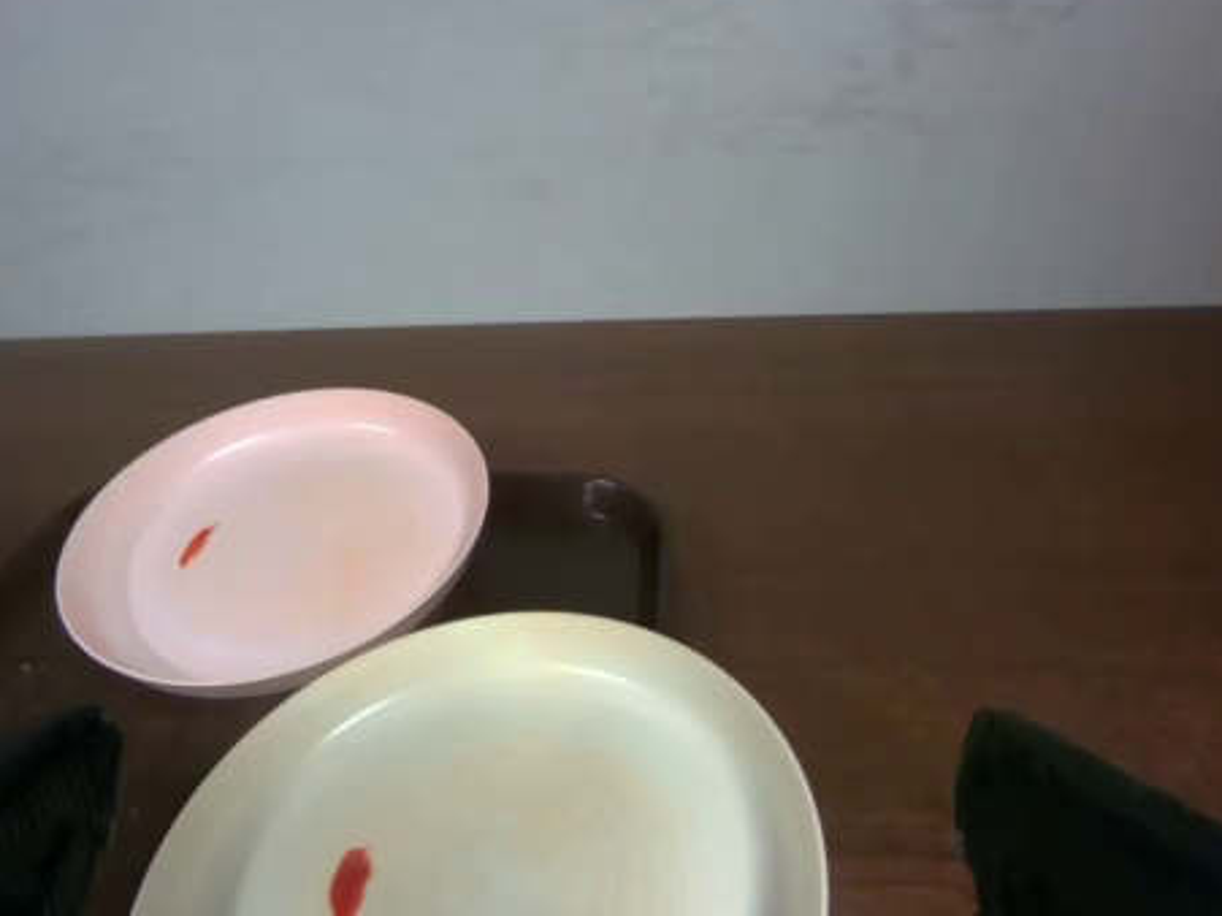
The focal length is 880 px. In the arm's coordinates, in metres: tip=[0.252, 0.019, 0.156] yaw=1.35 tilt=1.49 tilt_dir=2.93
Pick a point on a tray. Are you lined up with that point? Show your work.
Tray: at (573, 540)
Spot straight below the gripper: below the picture
Offset right in the picture ≈ 0.002 m
Offset up in the picture ≈ 0.263 m
Picture right, in the arm's axes = (cos(yaw), sin(yaw)) = (cos(1.35), sin(1.35)) = (0.219, 0.976)
Picture up, in the arm's axes = (-sin(yaw), cos(yaw)) = (-0.976, 0.219)
Move = offset right × picture right + offset up × picture up = 0.002 × (0.219, 0.976) + 0.263 × (-0.976, 0.219) = (-0.256, 0.060) m
Target = tip + move = (0.252, 0.019) + (-0.256, 0.060) = (-0.004, 0.079) m
Length of the move = √((-0.256)² + 0.060²) = 0.263 m
Lined up (within 0.02 m)? 0.263 ≥ 0.02, so no
